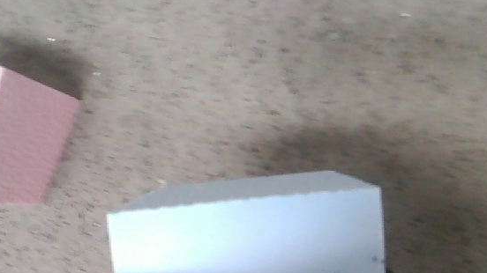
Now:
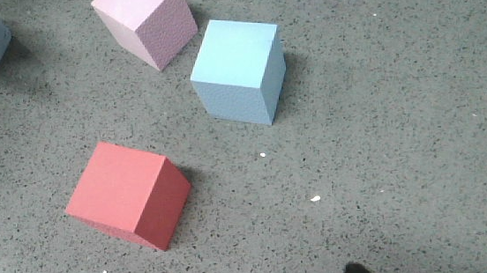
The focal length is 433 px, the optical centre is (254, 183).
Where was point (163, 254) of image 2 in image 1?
out of view
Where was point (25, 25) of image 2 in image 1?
out of view
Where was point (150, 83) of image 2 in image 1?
[29, 230]
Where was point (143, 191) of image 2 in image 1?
out of view
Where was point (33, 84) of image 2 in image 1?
out of view
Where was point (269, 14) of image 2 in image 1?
[209, 44]
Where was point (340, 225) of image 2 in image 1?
out of view
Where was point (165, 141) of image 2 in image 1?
out of view
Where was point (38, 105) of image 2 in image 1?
out of view
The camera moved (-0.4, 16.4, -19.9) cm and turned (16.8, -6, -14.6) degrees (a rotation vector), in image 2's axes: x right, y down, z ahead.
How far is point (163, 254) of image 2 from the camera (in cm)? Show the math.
Match in image 1: out of view, so can't triangulate
Estimated depth ≈ 36.1 cm
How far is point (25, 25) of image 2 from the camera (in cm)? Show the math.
Match in image 1: out of view, so can't triangulate
Estimated depth ≈ 49.5 cm
